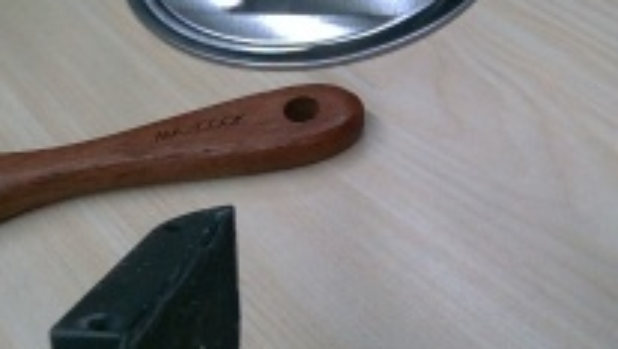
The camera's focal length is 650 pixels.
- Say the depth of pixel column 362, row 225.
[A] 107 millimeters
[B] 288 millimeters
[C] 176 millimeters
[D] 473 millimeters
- [C] 176 millimeters
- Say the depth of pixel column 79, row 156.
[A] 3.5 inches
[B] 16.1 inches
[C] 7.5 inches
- [C] 7.5 inches
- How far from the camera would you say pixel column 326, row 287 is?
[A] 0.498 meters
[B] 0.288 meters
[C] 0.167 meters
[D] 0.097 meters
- [C] 0.167 meters
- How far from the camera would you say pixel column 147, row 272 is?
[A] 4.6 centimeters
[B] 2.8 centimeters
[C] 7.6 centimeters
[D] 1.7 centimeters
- [C] 7.6 centimeters
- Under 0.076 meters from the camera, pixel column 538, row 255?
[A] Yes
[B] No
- [B] No
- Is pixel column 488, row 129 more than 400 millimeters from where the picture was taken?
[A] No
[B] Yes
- [A] No
